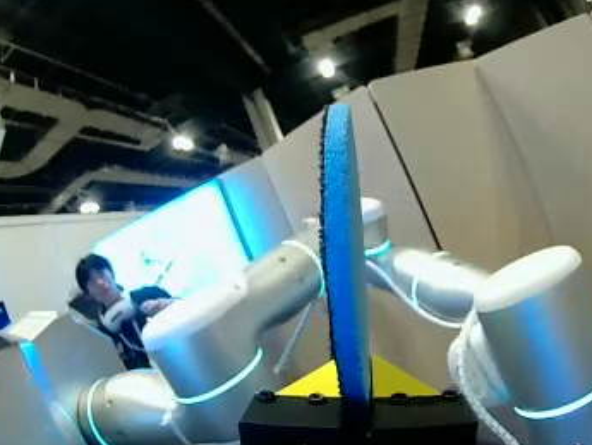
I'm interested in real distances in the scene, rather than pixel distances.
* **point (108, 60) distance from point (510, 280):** 4.7 meters.
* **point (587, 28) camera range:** 1.3 meters.
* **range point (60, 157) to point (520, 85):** 5.7 meters.
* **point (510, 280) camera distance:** 0.2 meters.
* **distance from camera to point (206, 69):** 4.6 meters.
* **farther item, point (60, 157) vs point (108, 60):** Point (60, 157).
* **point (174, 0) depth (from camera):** 3.3 meters.
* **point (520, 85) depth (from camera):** 1.6 meters.
